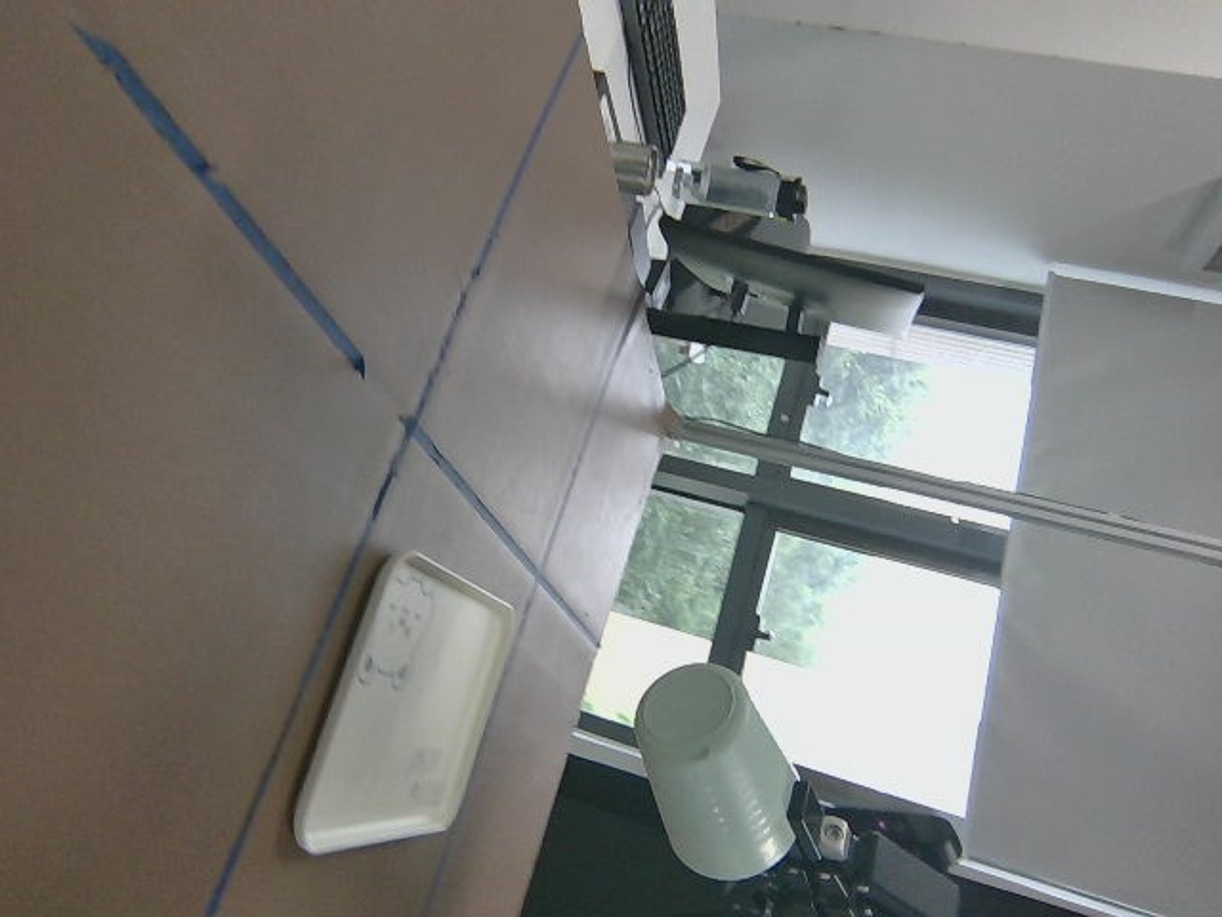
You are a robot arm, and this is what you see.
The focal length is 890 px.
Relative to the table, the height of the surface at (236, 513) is 0.0 centimetres.
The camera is 34.4 centimetres above the table.
